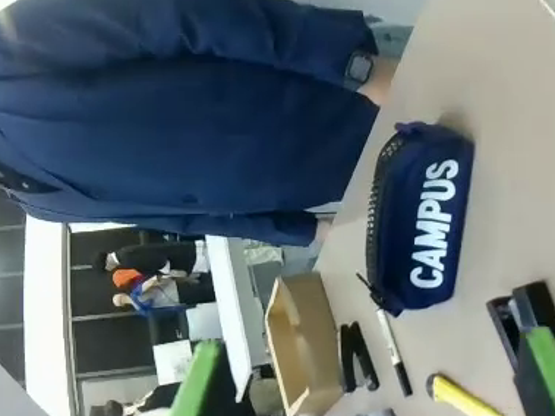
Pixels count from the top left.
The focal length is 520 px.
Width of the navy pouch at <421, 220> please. Approximately 10.5 cm.
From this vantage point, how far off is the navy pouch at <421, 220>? Approximately 55.5 cm.
